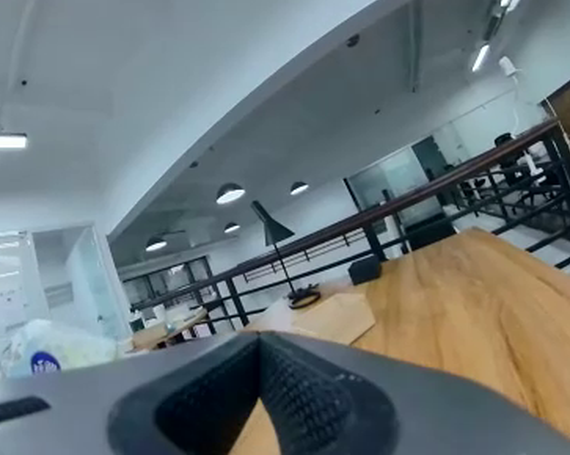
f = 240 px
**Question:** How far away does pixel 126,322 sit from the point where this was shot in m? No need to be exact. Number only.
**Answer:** 2.7

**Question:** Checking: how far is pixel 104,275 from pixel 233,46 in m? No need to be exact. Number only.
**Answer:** 3.2

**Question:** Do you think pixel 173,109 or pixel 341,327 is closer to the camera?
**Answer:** pixel 341,327

